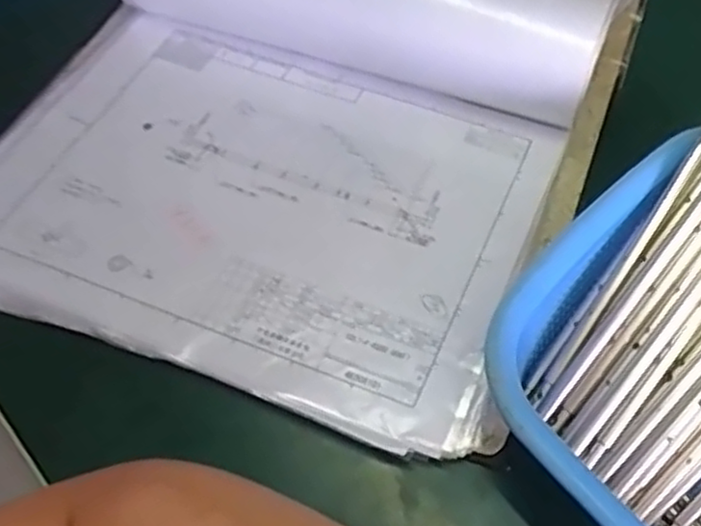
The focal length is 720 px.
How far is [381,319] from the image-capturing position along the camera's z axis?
1.235 feet

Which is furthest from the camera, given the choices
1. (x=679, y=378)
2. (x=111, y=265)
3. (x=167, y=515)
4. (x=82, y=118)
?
(x=82, y=118)

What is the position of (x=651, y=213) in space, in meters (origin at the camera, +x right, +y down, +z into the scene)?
(0.147, -0.024, 0.331)

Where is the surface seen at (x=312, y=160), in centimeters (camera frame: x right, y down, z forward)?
(-2.0, -6.0, 43.0)

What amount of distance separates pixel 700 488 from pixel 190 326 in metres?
0.256

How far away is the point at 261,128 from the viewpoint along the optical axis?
44.4 cm

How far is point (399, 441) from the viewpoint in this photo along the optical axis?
13.42 inches

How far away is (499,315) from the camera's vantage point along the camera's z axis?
0.999 feet

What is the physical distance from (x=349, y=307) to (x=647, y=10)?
0.311 meters

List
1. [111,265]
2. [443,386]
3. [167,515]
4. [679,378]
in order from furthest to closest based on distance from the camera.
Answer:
[111,265] > [443,386] > [679,378] > [167,515]

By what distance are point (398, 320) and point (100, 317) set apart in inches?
5.75

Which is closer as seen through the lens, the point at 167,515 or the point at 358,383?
the point at 167,515

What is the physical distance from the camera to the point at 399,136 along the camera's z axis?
435mm

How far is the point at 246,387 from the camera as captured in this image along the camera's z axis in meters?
0.367

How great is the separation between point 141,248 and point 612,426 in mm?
256

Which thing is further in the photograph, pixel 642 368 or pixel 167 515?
pixel 642 368

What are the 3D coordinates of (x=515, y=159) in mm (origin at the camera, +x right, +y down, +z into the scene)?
(100, -62, 420)

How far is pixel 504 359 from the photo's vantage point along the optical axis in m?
0.294

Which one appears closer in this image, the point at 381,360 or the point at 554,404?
the point at 554,404

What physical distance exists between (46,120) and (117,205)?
0.249 feet

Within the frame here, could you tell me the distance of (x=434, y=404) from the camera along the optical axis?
1.149 feet

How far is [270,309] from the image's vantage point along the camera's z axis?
383 mm

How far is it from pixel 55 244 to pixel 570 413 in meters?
0.275
